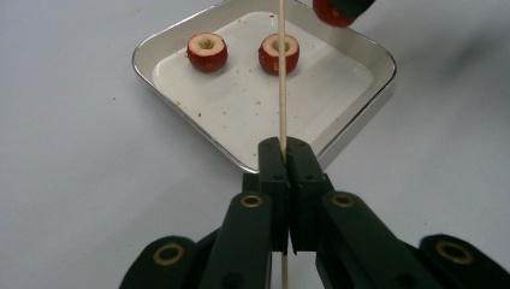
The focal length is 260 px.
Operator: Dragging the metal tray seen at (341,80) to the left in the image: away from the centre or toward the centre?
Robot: toward the centre
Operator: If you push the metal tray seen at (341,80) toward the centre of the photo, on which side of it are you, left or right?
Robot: right
